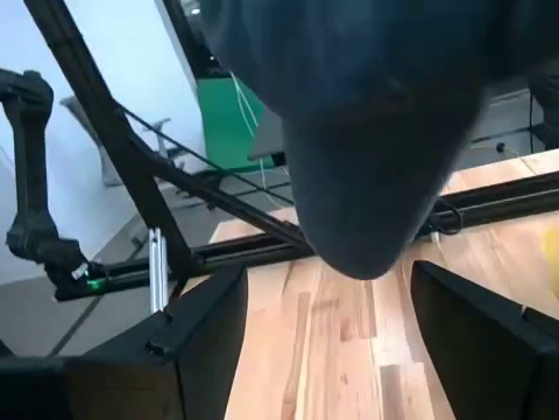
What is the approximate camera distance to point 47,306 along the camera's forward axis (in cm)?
270.3

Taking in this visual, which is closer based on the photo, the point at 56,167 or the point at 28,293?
the point at 56,167

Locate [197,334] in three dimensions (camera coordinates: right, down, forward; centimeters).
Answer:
(-1.4, 2.2, 6.6)

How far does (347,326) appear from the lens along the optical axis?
0.457 metres

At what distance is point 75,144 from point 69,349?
4.708 feet

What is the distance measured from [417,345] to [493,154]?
2.454 metres

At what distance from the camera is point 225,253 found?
2.248 ft

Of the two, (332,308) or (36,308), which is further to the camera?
(36,308)

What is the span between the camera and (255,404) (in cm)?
40.5

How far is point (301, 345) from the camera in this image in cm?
45.5

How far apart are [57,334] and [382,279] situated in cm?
244.6

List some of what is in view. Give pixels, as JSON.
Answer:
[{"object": "hat", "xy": [369, 128]}]

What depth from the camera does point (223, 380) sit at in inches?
3.24

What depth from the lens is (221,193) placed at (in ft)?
1.972

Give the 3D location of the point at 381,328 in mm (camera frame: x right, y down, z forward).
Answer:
(120, 139, 436)

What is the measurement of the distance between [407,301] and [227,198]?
1.006ft

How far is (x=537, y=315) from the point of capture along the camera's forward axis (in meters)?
0.068

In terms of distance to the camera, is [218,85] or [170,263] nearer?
[170,263]
